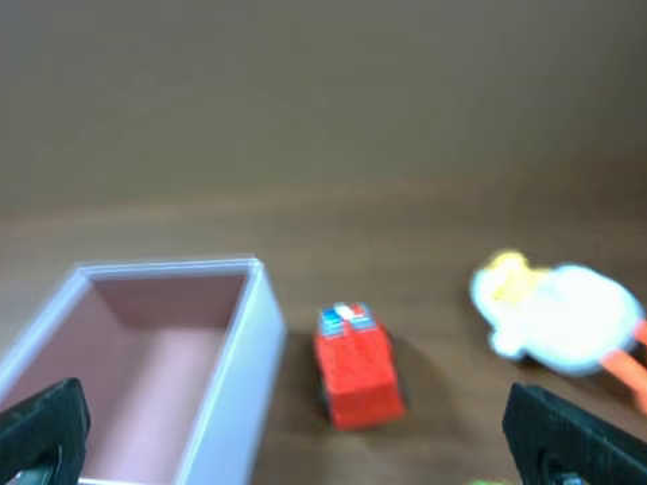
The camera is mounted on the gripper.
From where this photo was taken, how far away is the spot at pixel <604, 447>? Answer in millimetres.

It's 68 mm away.

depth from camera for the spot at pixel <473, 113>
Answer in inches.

About 21.1 in.

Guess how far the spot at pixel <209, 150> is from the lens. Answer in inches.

The camera is 24.1 in from the spot at pixel <209, 150>.

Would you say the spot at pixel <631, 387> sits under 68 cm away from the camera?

yes

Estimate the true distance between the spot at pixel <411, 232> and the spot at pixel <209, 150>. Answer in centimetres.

About 30.6 cm apart.

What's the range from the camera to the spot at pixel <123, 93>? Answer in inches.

That's 22.5 in.

